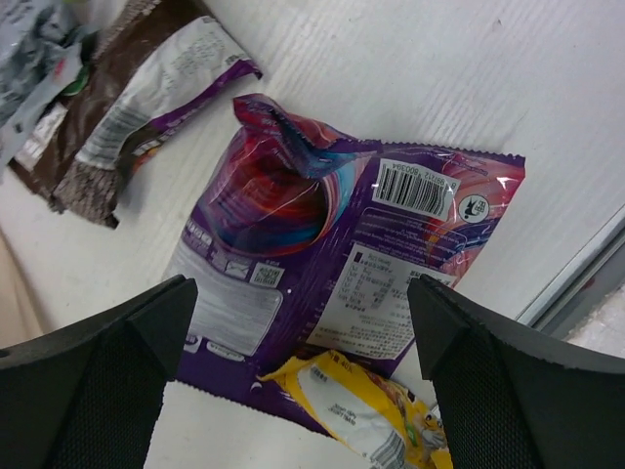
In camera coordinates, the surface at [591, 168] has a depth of 17 cm.
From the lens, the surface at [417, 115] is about 17 cm away.
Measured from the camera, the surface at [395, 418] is 18 cm away.
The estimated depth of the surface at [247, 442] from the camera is 24 cm.
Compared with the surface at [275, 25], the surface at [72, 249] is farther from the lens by 4 cm.
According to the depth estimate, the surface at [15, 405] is 7 cm from the camera.
